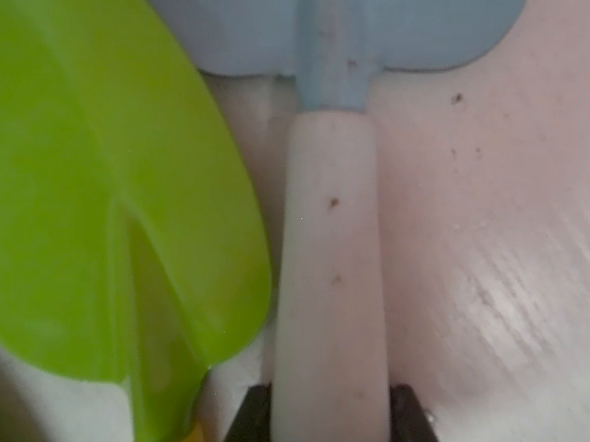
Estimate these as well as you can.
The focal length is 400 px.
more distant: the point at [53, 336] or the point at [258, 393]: the point at [53, 336]
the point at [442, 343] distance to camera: 98 mm
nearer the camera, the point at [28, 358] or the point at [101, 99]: the point at [101, 99]
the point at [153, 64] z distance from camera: 82 mm
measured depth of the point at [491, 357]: 96 mm
